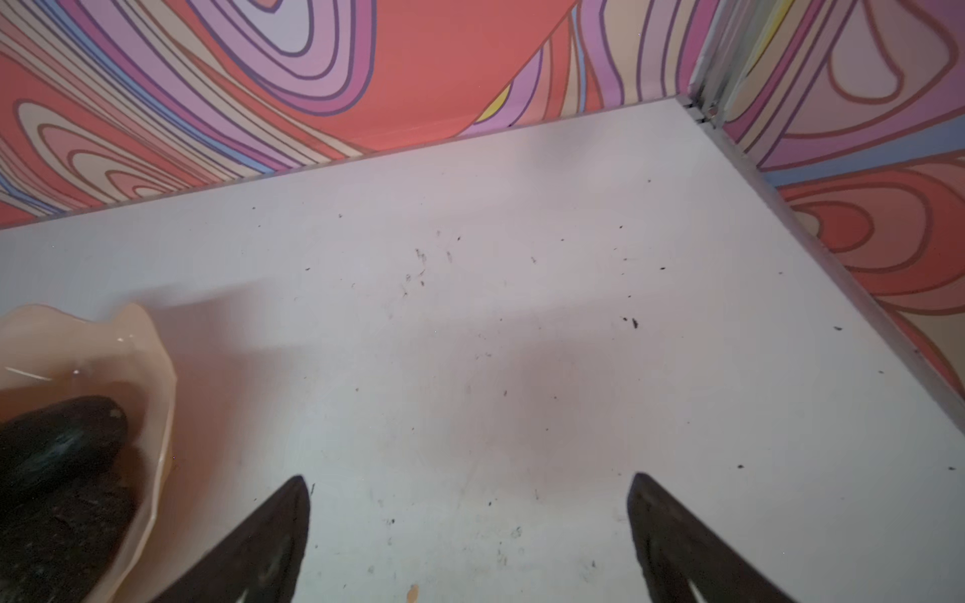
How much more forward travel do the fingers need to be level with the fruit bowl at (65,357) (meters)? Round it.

0.14

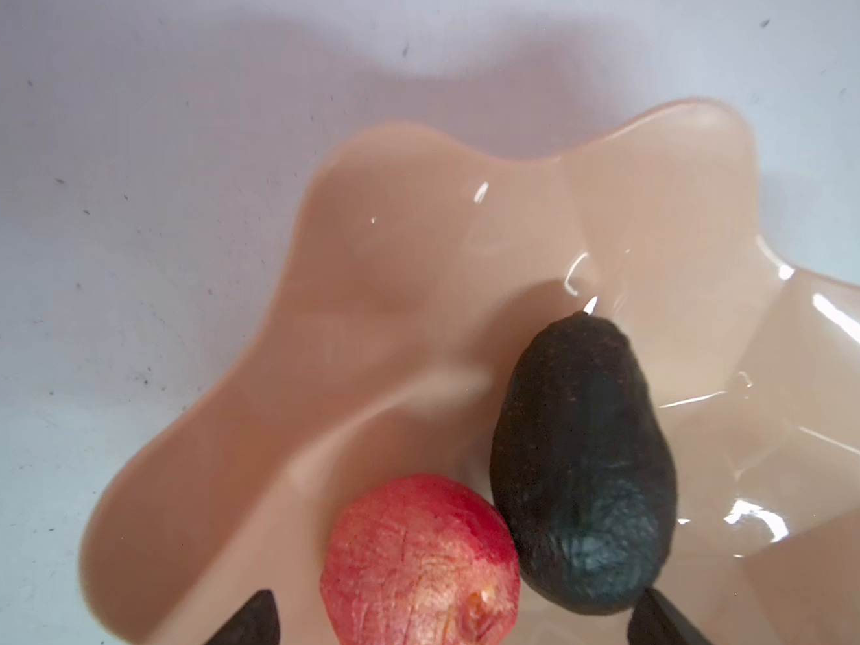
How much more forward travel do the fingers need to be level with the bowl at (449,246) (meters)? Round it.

0.07

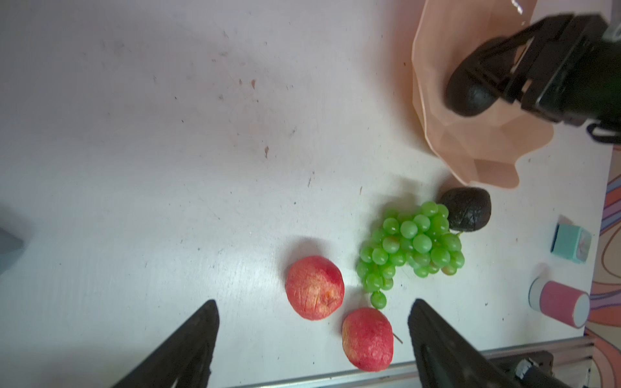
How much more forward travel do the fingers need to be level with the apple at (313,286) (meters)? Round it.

0.08

